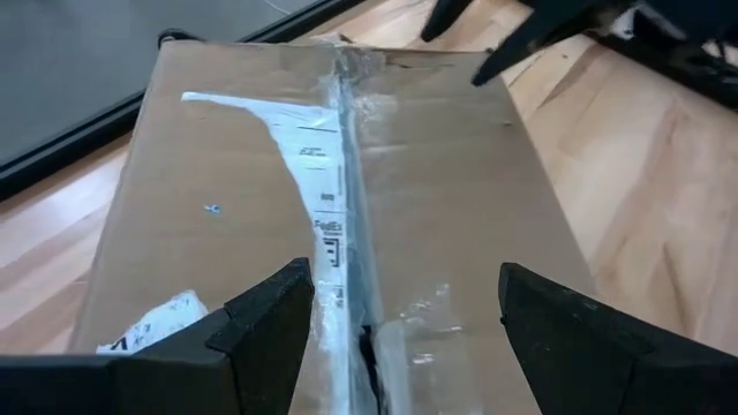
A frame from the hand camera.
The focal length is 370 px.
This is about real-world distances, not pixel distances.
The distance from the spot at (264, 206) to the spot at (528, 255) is 5.9 in.
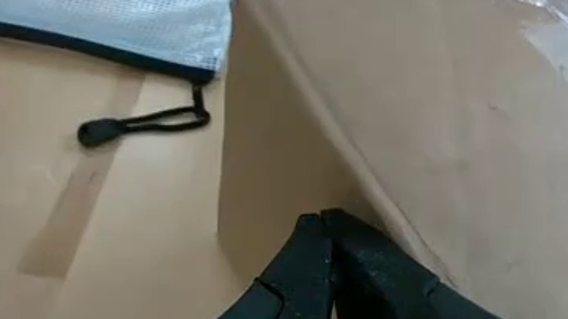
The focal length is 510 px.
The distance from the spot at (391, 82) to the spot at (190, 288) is 5.1 in.
